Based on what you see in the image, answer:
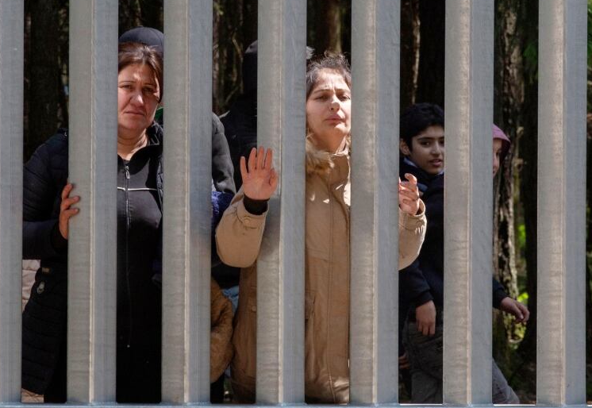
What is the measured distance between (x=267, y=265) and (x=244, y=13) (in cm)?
1483

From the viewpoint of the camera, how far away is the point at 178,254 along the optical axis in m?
5.86

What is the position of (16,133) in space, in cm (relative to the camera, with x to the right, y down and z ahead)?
(-72, -18, 591)

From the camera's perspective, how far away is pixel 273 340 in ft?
19.3

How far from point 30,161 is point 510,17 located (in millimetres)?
10416

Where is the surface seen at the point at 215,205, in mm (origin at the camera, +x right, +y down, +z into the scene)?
(-230, 6, 6547)

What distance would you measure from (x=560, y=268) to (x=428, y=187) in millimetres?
3111

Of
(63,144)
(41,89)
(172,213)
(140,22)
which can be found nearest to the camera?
(172,213)

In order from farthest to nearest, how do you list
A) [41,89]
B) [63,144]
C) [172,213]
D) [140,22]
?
[140,22]
[41,89]
[63,144]
[172,213]

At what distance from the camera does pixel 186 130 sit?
19.2 ft

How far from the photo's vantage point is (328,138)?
22.5 ft

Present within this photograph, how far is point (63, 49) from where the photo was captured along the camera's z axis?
71.5ft

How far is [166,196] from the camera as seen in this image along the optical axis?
5.90m

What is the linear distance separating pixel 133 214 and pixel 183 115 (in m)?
1.14

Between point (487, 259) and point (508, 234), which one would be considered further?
point (508, 234)

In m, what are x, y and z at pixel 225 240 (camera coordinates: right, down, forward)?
(-0.18, 0.10, 5.96)

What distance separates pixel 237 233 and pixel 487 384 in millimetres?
768

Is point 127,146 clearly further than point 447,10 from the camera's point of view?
Yes

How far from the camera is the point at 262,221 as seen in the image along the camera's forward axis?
5.89 meters

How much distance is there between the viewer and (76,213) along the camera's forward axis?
19.3 feet

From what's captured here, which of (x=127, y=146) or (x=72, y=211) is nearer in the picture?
(x=72, y=211)

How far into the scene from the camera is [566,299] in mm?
5960

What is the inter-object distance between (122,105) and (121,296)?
23.3 inches
